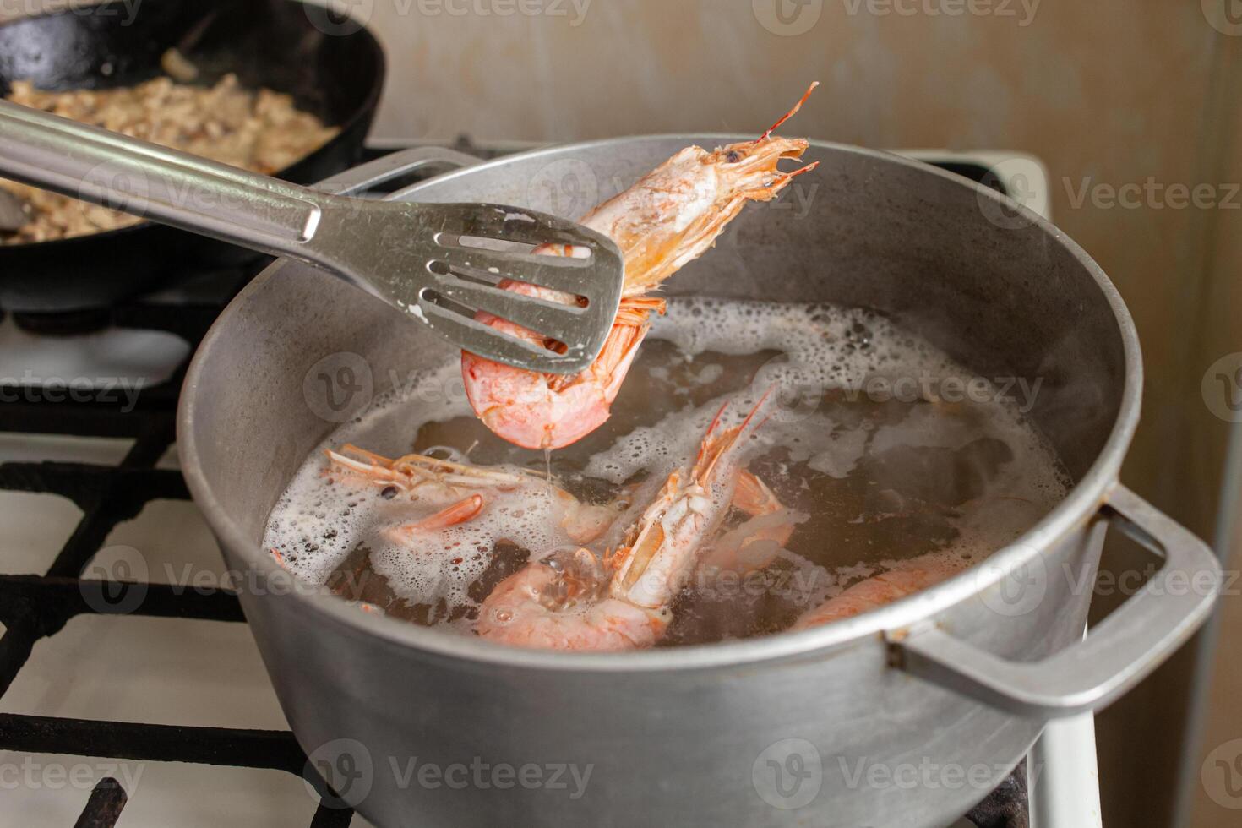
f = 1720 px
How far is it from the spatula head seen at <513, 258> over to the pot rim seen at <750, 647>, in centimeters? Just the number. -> 19.2
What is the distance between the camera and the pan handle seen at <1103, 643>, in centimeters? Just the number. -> 47.2
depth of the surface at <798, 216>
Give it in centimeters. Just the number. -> 73.1
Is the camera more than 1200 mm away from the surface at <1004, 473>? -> nope
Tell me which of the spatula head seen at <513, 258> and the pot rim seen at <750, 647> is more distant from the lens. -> spatula head
